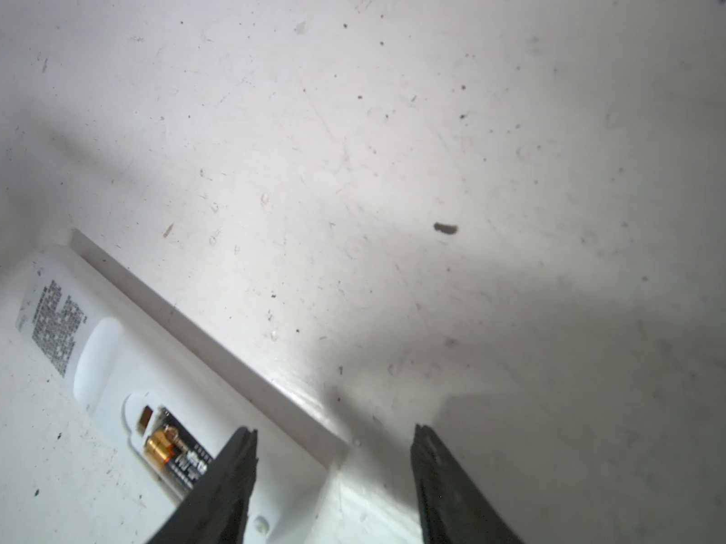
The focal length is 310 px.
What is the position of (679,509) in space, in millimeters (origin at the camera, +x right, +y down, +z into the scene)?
(87, 62, 95)

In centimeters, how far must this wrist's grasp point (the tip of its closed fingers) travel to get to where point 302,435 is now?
3.6

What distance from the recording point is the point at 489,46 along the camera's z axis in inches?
4.40

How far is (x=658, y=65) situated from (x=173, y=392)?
197 mm

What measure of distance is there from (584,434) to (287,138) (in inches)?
5.67

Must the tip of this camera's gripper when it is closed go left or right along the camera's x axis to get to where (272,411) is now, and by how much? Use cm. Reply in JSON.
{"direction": "left", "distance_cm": 2.8}

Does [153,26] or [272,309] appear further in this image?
[153,26]

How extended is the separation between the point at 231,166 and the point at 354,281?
7.7 centimetres

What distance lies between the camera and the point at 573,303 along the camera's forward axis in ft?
0.337

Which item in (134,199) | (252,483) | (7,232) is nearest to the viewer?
(252,483)

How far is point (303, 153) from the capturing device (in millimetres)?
127

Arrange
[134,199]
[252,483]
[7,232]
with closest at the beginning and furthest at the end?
[252,483]
[134,199]
[7,232]

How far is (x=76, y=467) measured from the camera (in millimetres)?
155

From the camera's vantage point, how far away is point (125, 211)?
153mm

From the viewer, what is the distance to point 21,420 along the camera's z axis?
169 millimetres

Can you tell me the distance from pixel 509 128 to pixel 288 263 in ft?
0.306

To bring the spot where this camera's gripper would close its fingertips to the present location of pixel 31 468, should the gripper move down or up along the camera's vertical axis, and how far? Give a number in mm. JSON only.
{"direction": "down", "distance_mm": 60}

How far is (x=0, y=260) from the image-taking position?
0.597ft

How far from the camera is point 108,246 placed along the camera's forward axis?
155 mm

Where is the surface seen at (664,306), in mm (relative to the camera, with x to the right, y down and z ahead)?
(86, 9, 97)

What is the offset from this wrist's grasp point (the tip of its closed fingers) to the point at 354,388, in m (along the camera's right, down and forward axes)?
(0.006, -0.007, 0.025)

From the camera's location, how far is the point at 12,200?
18.2cm

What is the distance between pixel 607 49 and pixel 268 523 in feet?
0.596

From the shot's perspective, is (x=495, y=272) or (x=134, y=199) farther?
(x=134, y=199)

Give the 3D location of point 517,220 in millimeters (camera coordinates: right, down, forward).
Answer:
(51, -16, 107)

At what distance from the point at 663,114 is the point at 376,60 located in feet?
0.306
